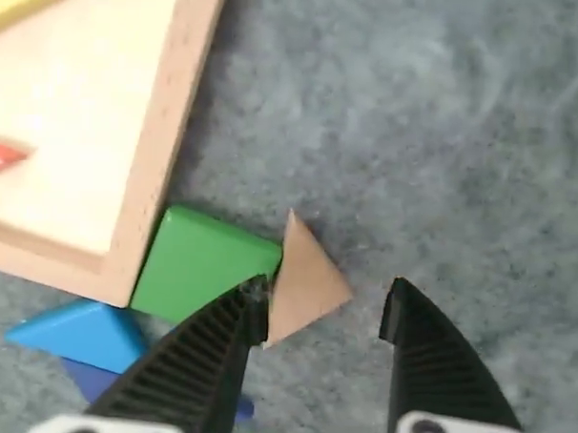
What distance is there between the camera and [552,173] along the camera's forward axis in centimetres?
12.9

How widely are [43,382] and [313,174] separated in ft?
0.391

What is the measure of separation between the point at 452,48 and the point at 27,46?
11.1 centimetres

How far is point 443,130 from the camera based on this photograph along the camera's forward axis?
0.124m

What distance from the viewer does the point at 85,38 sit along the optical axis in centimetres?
11.1

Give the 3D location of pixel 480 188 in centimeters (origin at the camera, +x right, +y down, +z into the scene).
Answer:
(5.7, -0.8, 13.0)

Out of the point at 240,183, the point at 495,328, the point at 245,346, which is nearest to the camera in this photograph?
the point at 245,346

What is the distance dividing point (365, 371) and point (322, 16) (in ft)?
0.379

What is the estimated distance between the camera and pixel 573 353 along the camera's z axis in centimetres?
15.4

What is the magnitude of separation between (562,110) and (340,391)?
4.52 inches

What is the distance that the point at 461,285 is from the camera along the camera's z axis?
0.466ft

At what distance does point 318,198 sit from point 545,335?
94mm

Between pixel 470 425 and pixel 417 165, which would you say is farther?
pixel 417 165

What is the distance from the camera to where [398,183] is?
0.129m

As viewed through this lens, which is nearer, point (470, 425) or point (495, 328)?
point (470, 425)

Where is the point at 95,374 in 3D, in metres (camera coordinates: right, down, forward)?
(-0.063, 0.051, 0.141)

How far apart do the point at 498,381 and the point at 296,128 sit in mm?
117

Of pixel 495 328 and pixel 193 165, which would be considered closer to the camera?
pixel 193 165

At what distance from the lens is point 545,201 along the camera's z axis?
0.435ft

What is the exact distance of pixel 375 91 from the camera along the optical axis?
11.9 cm

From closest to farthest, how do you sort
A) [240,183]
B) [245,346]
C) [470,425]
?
[470,425] < [245,346] < [240,183]

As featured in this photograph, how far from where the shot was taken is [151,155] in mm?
114

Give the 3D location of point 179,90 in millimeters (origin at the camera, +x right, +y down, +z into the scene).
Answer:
(-27, -32, 109)
